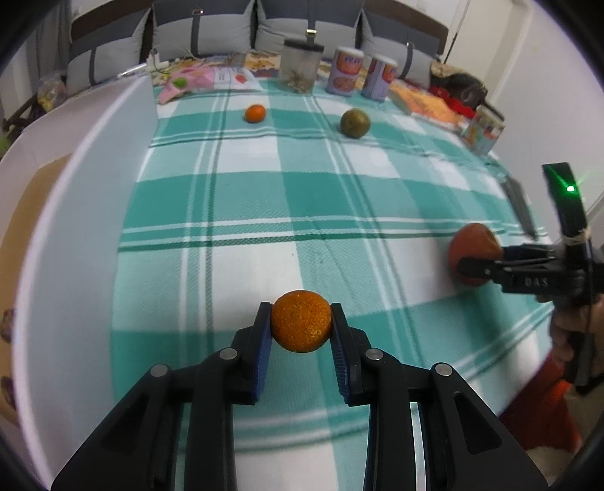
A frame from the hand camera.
Quick one: depth of the surface at x=427, y=159 (mm)?

356 mm

which of the surface at x=361, y=419 and the surface at x=323, y=331 does the camera see from farther away

The surface at x=361, y=419

Is the surface at x=368, y=253 in front of the surface at x=132, y=375, as seen from the camera? Return a boolean.

False

Tell me how far it is between the surface at x=361, y=419 and the surface at x=427, y=159. I need it in mm.

410 mm

Please tell me the depth of the surface at x=438, y=306 as seen from the camera. I need it in mm.

204 mm

What's the z-distance of the surface at x=461, y=358 from the camera (mm)?

175 mm

